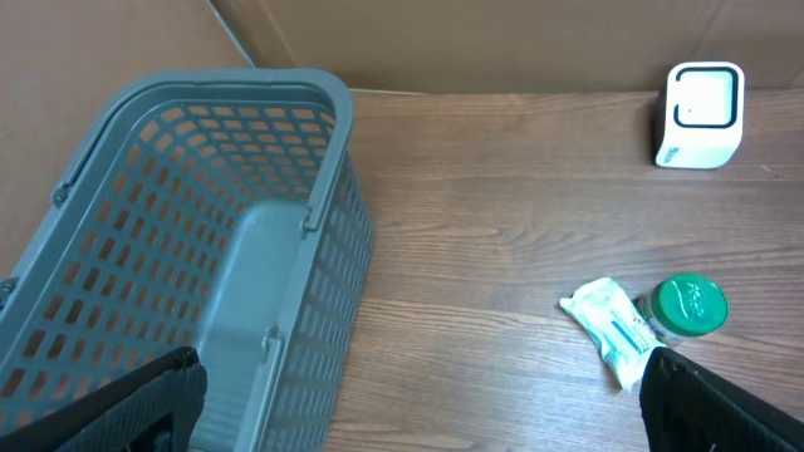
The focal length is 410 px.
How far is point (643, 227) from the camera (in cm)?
55.8
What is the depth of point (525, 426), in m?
0.490
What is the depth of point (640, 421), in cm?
46.8
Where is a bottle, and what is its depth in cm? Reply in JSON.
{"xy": [682, 308], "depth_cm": 43.1}
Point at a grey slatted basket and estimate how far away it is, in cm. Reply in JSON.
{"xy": [199, 249], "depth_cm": 59.0}
